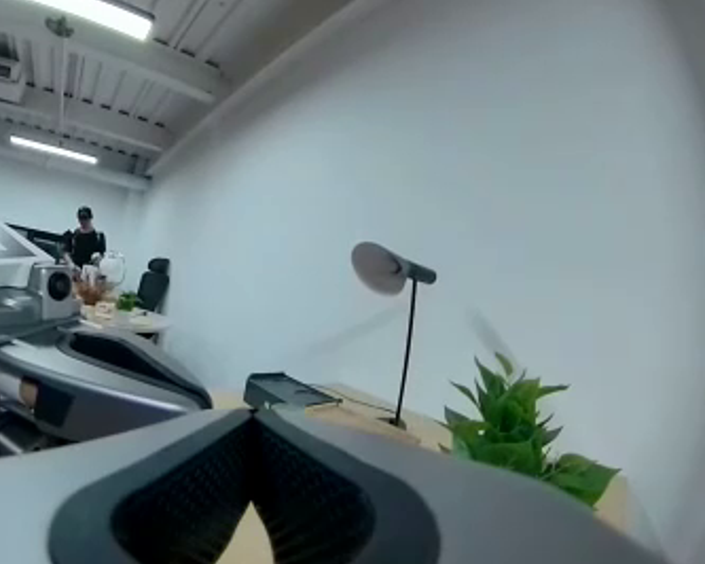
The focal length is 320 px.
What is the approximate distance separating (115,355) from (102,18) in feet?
6.257

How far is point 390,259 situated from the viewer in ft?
2.587

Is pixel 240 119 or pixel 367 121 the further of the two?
pixel 240 119

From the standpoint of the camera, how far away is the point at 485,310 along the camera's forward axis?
0.965 m

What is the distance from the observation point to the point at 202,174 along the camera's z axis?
2489mm

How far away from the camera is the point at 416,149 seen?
1.173 metres

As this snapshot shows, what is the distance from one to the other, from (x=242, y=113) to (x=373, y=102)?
4.317 feet

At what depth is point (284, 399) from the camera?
2.444 ft

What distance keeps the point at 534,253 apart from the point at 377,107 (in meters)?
0.867

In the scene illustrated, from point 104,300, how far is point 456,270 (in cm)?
159.2

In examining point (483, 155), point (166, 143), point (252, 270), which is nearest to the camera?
point (483, 155)

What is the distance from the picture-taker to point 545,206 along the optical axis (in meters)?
0.881

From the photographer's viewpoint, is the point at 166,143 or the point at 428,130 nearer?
the point at 428,130

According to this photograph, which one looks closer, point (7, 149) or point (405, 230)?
point (405, 230)

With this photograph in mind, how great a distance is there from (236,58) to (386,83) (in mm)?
1595

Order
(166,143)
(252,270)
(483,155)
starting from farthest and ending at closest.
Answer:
(166,143) > (252,270) > (483,155)

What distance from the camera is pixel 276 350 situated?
154.5cm

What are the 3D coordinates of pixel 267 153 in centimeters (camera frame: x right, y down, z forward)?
(-49.0, -78.7, 182.0)

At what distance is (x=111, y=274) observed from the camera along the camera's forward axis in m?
1.504

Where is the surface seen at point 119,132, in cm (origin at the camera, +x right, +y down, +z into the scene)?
(-256.2, -172.9, 277.0)

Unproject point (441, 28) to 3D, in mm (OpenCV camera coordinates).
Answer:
(414, -989, 1111)

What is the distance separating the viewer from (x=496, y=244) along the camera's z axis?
96.8 cm

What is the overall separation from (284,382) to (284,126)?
1.484m
